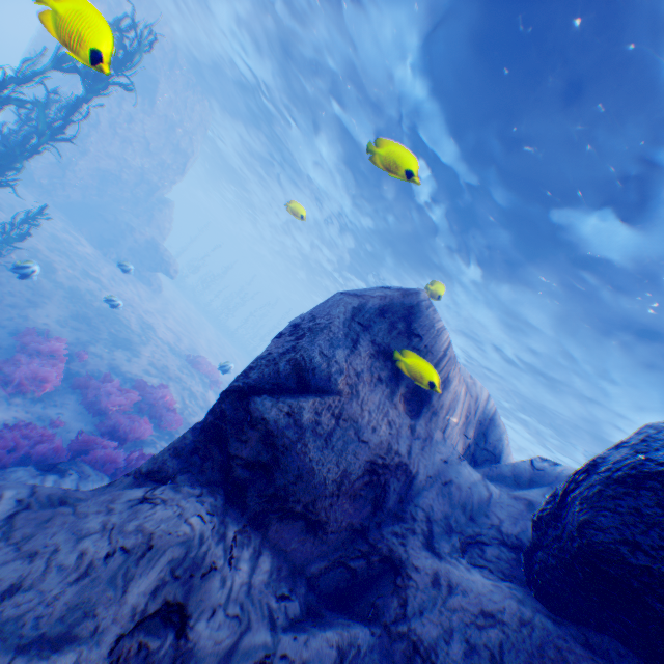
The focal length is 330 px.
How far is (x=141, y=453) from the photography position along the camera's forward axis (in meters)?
7.88

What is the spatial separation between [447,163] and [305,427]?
11129 mm

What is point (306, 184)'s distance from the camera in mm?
21812

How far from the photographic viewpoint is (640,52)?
602 centimetres

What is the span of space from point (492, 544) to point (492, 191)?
10.4 meters

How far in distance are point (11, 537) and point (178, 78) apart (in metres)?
28.4

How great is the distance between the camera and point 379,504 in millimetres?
4113

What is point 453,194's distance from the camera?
12.2 metres

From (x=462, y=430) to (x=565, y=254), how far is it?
8.16 metres

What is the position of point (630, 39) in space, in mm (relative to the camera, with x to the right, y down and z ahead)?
(5401, -5288, 6012)

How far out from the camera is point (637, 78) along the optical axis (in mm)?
6301

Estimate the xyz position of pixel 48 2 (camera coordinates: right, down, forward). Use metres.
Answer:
(-2.13, -2.47, 2.49)

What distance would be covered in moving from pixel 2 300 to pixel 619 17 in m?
16.6

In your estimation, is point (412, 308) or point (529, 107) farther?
point (529, 107)

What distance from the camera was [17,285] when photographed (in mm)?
11203

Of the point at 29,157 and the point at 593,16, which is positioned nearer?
the point at 593,16

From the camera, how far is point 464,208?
12344mm

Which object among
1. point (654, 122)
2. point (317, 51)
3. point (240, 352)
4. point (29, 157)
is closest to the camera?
point (654, 122)

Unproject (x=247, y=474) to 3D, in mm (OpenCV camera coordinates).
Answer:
(-948, 1600, 3723)

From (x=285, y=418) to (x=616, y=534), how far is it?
308 centimetres

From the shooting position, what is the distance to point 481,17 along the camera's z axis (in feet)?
24.6

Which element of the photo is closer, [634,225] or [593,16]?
[593,16]

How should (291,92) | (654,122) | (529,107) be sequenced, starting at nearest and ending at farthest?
(654,122) < (529,107) < (291,92)
